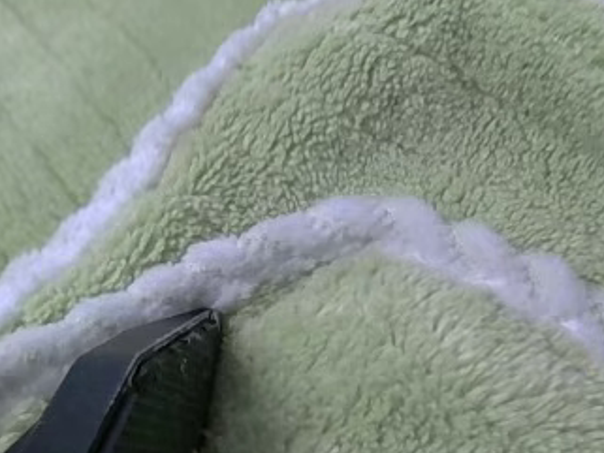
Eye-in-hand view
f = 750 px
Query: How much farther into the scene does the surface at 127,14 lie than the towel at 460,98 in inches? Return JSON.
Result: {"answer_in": 1.5}
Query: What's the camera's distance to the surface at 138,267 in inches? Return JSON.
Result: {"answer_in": 3.9}
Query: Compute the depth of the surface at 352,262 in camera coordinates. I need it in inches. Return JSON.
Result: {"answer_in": 3.9}
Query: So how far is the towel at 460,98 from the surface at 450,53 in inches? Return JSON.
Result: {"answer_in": 0.3}
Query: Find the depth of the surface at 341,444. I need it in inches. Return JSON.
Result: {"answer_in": 3.3}
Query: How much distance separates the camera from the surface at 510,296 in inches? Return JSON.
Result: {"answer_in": 3.6}
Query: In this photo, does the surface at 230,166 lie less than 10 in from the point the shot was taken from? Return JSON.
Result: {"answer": true}
